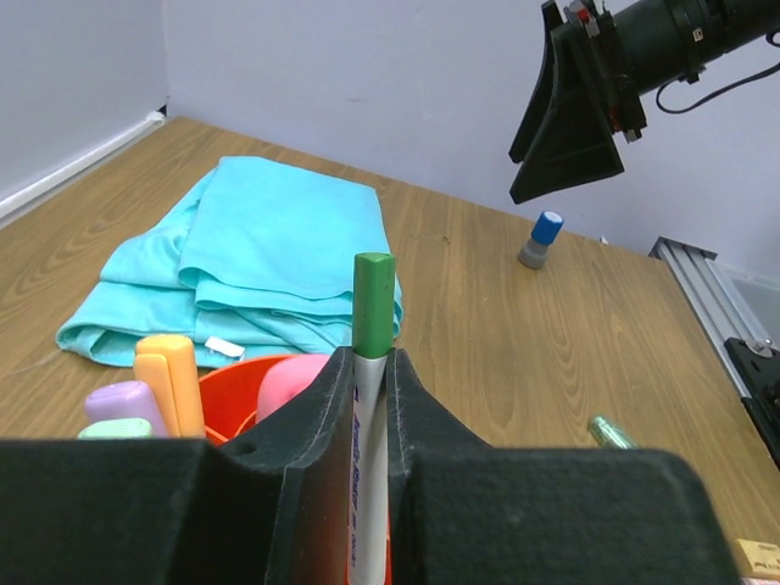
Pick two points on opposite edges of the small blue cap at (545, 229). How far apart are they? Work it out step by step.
True size ≈ 3.6 cm
Edge pixels: (539, 243), (554, 213)
Apparent size = √((554 - 539)² + (243 - 213)²) = 34 px
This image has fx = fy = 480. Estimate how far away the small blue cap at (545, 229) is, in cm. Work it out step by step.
Distance from the camera = focal length × true size / apparent size = 480 × 3.6 / 34 = 50.8 cm
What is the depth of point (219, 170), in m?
0.515
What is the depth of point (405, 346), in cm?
41.6
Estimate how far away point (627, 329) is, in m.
0.518
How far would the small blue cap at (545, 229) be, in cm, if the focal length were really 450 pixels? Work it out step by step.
Distance from the camera = focal length × true size / apparent size = 450 × 3.6 / 34 = 47.6 cm
